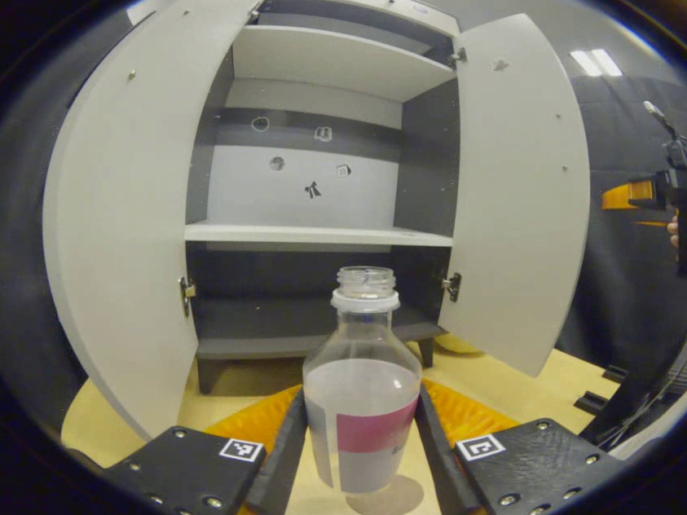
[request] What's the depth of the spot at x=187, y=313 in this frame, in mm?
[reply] Approx. 308 millimeters
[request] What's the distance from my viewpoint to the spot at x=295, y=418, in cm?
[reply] Approx. 10.2 centimeters
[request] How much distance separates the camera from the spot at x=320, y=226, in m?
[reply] Approx. 0.685 meters
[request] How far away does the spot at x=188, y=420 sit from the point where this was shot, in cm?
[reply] Approx. 29.1 centimeters
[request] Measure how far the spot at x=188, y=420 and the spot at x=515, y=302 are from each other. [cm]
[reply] Approx. 58.0 centimeters
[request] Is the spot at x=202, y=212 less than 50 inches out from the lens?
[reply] Yep
